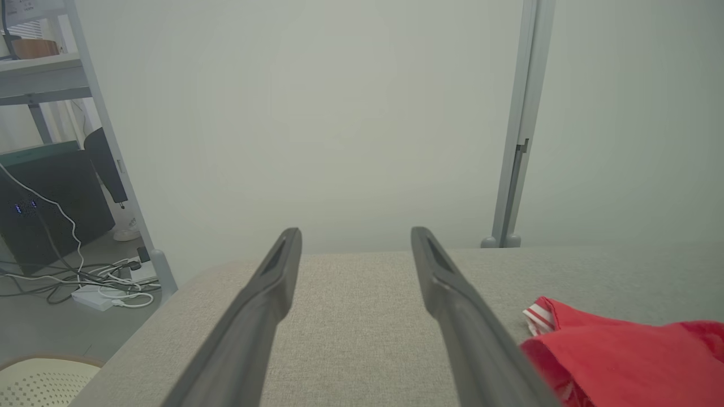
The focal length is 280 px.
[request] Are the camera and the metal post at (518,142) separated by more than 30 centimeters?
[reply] yes
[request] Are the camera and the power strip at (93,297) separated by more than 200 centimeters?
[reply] no
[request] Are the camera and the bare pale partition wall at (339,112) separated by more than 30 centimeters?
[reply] yes
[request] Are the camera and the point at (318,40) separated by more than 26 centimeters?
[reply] yes
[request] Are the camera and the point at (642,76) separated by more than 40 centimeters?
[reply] yes
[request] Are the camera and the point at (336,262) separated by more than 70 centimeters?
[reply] no
